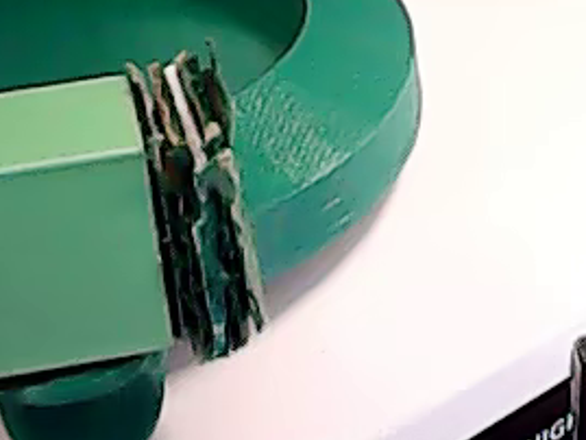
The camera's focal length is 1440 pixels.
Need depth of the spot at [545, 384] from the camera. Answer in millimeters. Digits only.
179
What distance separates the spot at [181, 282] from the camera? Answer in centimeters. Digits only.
14.0
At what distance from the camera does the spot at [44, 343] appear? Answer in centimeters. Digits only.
14.0
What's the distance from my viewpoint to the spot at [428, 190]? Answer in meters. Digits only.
0.203
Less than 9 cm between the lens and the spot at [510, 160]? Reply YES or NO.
NO
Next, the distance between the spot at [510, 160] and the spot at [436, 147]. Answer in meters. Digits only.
0.011
